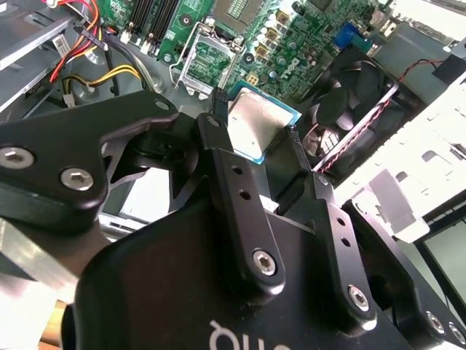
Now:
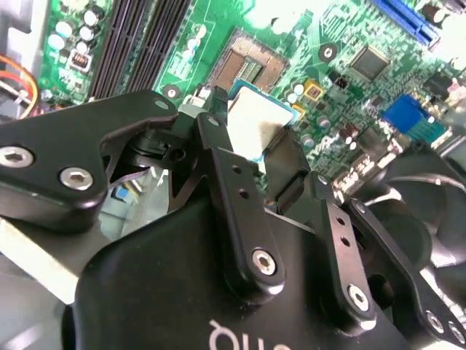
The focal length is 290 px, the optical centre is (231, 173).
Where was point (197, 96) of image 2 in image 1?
[203, 23]
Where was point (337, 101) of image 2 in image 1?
[300, 29]
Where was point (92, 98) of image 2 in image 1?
[131, 24]
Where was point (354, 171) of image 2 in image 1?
hidden
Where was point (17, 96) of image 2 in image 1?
[82, 17]
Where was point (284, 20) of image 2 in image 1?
out of view
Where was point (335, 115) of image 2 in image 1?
[300, 40]
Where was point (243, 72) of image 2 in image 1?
[235, 3]
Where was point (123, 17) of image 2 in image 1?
out of view
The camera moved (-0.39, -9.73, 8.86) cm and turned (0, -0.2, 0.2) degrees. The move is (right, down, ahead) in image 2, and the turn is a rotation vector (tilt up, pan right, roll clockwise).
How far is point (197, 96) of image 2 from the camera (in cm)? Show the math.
In image 1: (203, 23)
Lens distortion: small
Corrected for the turn = (203, 23) rotated by (0, 0.2, -0.2) degrees = (203, 23)
Parallax in y = 23 - 96 = -73 px
Pixels from centre = 23 - 173 = -150 px
Depth = (focal length * move down - pixels from centre * move ahead) / parallax = (290 * (-9.73) - (-150) * 8.86) / (-73) = (-2821.7 - (-1329)) / (-73) = -1492.7 / (-73) = 20.4 cm
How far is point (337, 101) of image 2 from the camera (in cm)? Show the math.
In image 1: (300, 29)
Lens distortion: small
Corrected for the turn = (300, 29) rotated by (0, 0.2, -0.2) degrees = (301, 29)
Parallax in y = 29 - 101 = -72 px
Pixels from centre = 29 - 173 = -144 px
Depth = (focal length * move down - pixels from centre * move ahead) / parallax = (290 * (-9.73) - (-144) * 8.86) / (-72) = (-2821.7 - (-1275.84)) / (-72) = -1545.86 / (-72) = 21.5 cm
